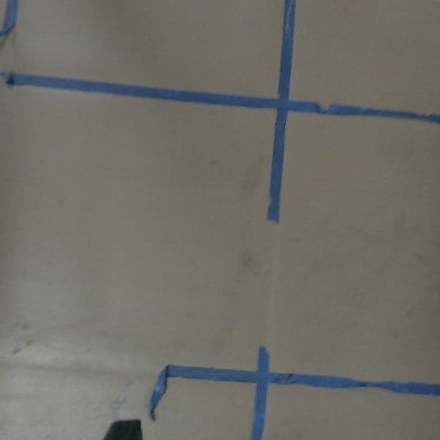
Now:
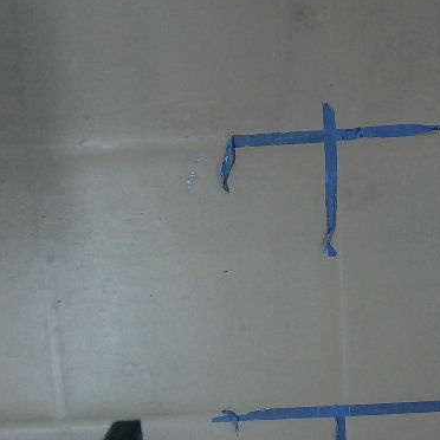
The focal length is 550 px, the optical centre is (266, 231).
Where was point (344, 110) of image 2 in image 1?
[279, 355]
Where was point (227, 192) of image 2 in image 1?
[154, 421]
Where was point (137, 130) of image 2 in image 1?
[74, 348]
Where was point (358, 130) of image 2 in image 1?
[291, 376]
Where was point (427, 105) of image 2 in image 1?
[358, 362]
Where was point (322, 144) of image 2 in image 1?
[254, 385]
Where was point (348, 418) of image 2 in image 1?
out of view
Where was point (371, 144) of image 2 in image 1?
[301, 392]
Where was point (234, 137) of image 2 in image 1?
[169, 367]
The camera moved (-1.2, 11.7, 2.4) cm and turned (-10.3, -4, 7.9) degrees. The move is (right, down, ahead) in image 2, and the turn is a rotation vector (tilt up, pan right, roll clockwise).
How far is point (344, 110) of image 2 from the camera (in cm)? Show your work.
In image 1: (279, 355)
Lens distortion: small
Corrected for the turn = (279, 355) rotated by (10.3, 4, -7.9) degrees = (327, 249)
Shift in y = 249 - 110 = 139 px
Pixels from centre = 249 - 231 = 18 px
Depth = (focal length * move down - pixels from centre * move ahead) / shift = (550 * 11.7 - 18 * 2.4) / 139 = (6435 - 43.2) / 139 = 6391.8 / 139 = 46.0 cm
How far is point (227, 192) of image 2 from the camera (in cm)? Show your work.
In image 1: (154, 421)
Lens distortion: small
Corrected for the turn = (154, 421) rotated by (10.3, 4, -7.9) degrees = (217, 325)
Shift in y = 325 - 192 = 133 px
Pixels from centre = 325 - 231 = 94 px
Depth = (focal length * move down - pixels from centre * move ahead) / shift = (550 * 11.7 - 94 * 2.4) / 133 = (6435 - 225.6) / 133 = 6209.4 / 133 = 46.7 cm
